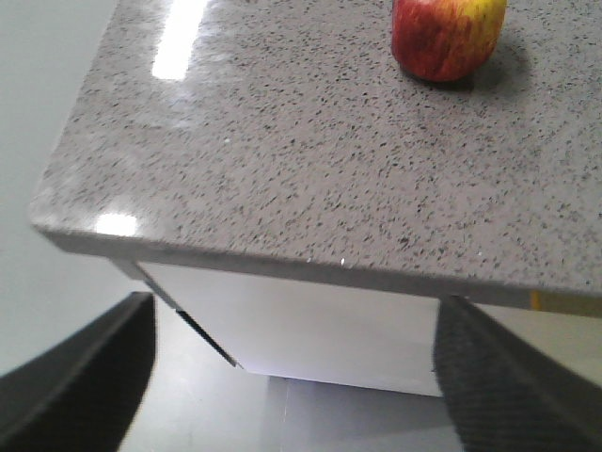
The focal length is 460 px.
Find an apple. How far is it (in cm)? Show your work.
Location: (442, 38)
Edges: (392, 40), (496, 40)
Span in pixels = 496 - 392 = 104 px
True span: about 5.8 cm
Depth = focal length * true span / span in pixels = 460 * 5.8 / 104 = 25.7 cm
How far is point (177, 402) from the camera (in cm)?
98.7
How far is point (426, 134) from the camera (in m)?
0.280
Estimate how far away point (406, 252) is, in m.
0.247
